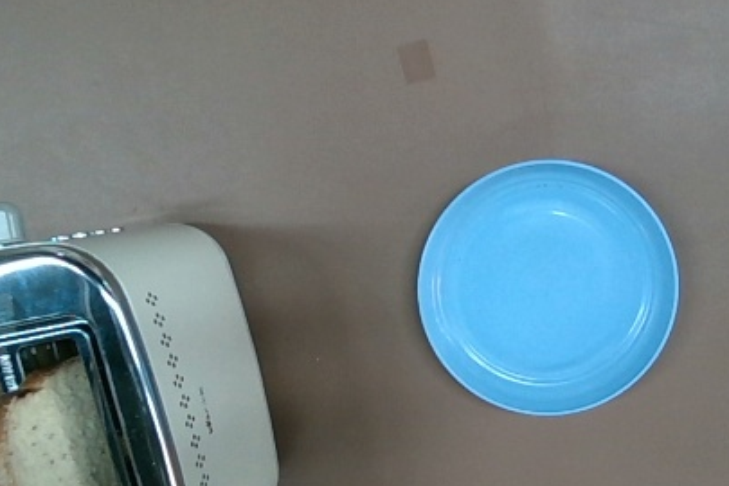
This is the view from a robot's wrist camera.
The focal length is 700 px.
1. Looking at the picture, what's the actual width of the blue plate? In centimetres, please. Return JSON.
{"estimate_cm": 19.9}
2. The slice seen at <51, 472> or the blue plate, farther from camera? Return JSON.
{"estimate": "blue plate"}
